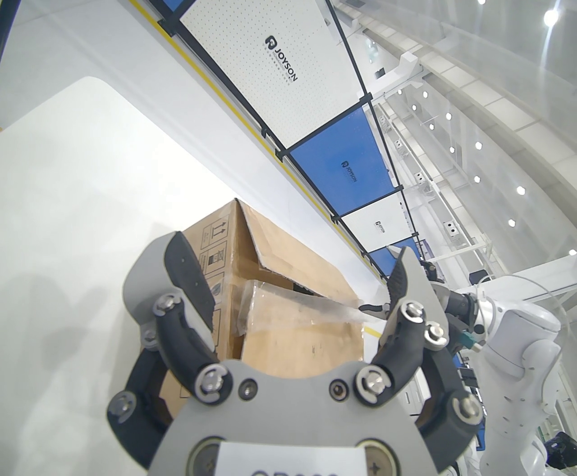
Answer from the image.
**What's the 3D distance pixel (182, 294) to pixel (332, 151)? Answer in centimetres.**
~274.6 cm

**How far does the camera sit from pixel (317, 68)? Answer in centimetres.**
~187.2 cm

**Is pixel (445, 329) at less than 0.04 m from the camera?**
No

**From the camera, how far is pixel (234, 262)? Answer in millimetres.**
~225 mm

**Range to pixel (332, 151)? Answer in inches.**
~100.8 in

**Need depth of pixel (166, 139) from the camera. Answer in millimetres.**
~416 mm

